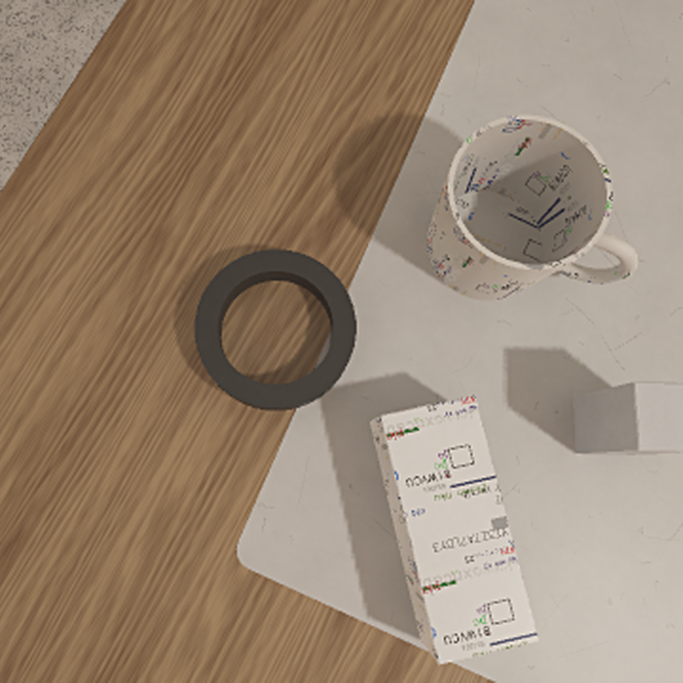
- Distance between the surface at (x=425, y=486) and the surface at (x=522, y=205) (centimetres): 22 cm
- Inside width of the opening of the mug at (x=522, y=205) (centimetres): 9 cm
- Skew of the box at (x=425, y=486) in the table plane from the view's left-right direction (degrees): 77 degrees
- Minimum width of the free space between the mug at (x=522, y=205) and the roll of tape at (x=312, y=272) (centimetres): 6 cm
